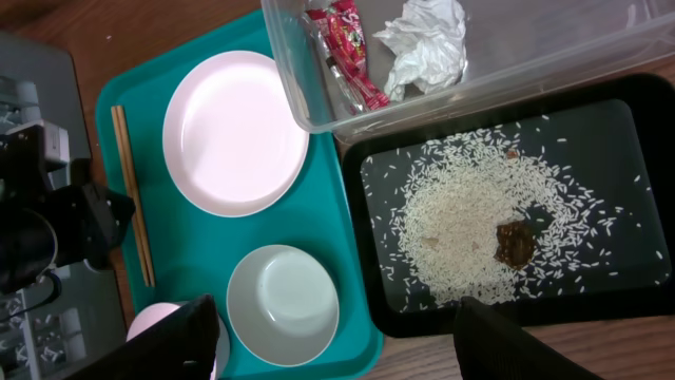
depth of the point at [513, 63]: 32 centimeters
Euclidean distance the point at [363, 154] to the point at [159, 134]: 27 centimeters
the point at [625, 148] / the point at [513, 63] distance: 12 centimeters
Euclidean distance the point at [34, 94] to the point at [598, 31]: 63 centimeters
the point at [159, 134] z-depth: 44 centimeters
